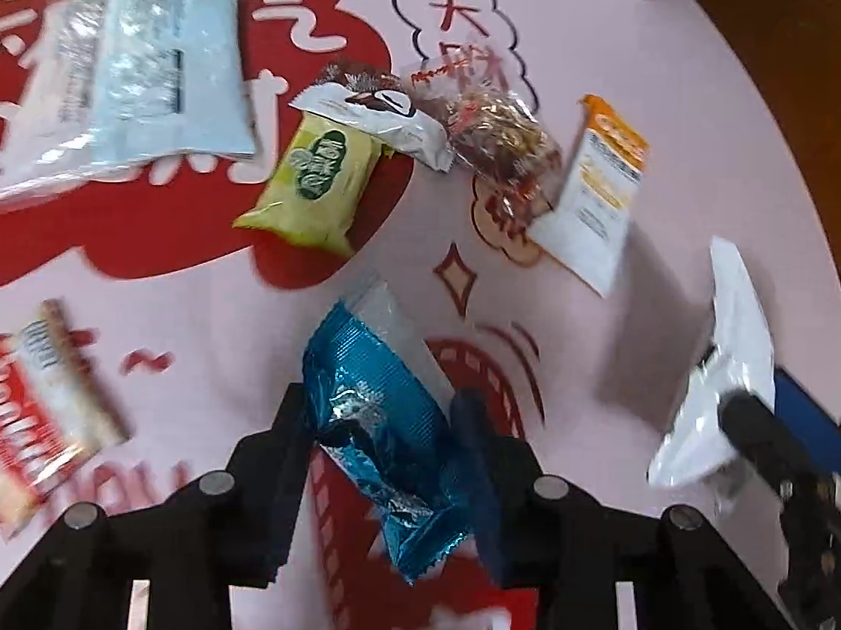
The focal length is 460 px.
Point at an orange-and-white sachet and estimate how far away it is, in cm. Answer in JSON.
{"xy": [601, 194], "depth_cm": 21.7}
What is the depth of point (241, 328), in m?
0.181
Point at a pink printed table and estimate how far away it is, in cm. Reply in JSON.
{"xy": [641, 60], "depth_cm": 31.2}
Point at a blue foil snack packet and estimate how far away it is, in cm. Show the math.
Location: (371, 375)
Edge pixels: (338, 465), (440, 405)
Size in pixels = √((440 - 338)² + (465 - 405)²) = 118 px
True size ≈ 3.0 cm
Depth = focal length × true size / size in pixels = 460 × 3.0 / 118 = 11.7 cm
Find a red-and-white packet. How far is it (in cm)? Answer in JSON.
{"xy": [28, 427], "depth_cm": 13.5}
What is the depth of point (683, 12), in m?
0.384
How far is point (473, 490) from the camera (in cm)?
8.8
